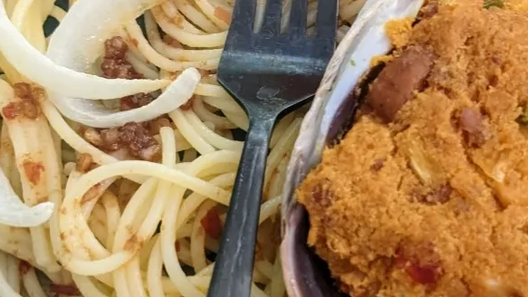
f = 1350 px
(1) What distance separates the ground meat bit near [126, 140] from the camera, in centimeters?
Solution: Close to 27.9 cm.
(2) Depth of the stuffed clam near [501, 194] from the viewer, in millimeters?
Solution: Somewhere near 247 mm.
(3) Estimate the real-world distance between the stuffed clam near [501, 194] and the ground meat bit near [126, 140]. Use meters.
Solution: ~0.081 m
